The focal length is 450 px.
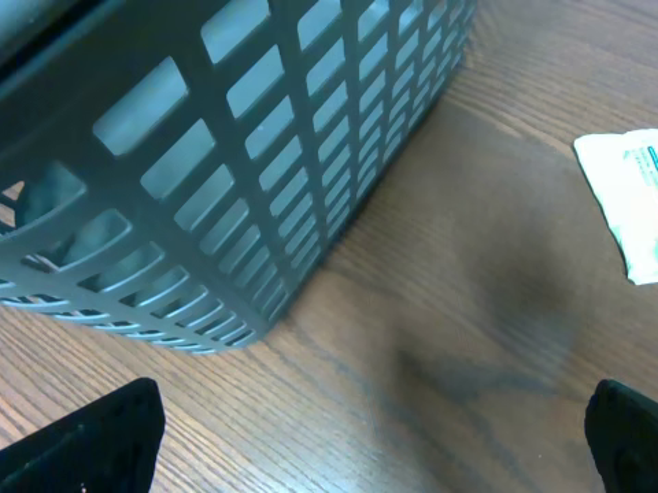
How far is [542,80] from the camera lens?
0.397 meters

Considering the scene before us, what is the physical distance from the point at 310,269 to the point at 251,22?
0.622 ft

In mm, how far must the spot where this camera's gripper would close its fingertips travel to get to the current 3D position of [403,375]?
215

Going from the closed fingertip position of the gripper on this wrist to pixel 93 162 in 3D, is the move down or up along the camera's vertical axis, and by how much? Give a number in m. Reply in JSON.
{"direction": "up", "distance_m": 0.054}

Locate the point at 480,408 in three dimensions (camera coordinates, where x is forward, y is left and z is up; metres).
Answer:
(0.282, -0.099, -0.106)

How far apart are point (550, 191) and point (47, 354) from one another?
1.317ft

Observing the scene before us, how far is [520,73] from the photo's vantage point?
404 millimetres

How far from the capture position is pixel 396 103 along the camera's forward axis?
0.273 m

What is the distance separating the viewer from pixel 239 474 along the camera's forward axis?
0.941 feet

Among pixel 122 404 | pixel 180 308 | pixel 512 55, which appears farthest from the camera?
pixel 512 55

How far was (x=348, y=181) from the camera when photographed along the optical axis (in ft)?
0.891

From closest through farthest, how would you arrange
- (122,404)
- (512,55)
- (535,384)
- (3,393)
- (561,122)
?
(122,404) < (535,384) < (3,393) < (561,122) < (512,55)

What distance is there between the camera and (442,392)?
29.0 cm

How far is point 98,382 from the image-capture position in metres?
0.325

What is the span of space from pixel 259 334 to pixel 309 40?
18.8cm

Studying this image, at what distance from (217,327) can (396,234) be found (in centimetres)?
16.2

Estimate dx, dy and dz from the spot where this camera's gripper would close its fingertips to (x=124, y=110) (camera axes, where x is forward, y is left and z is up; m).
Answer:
(0.023, 0.060, 0.069)

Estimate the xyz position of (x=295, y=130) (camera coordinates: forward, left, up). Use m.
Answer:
(0.182, 0.013, 0.047)

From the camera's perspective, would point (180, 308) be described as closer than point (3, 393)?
Yes

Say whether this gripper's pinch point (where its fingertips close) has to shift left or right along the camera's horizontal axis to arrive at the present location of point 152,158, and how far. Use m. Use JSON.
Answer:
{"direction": "left", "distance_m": 0.056}

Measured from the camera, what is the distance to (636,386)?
274 mm

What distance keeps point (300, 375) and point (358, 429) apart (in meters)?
0.053

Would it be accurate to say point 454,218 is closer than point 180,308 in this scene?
No

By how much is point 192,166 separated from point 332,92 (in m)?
0.078

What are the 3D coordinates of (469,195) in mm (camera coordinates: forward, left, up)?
(352, -114, 42)

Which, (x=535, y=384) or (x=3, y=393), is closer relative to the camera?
(x=535, y=384)

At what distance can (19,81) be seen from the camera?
8.7cm
